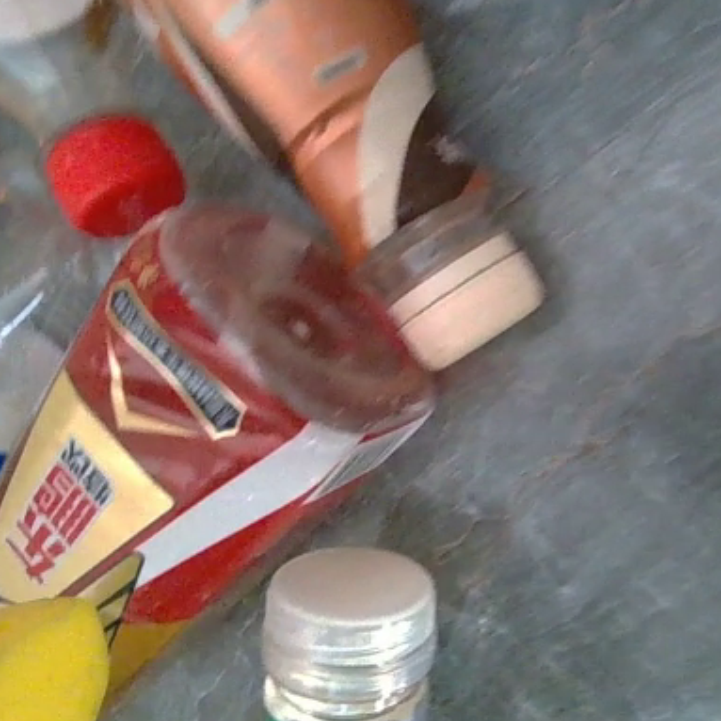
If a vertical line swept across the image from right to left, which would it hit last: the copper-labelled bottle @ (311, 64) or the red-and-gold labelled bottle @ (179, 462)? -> the red-and-gold labelled bottle
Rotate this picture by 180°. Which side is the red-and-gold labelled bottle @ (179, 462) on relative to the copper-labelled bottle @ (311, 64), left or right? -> right
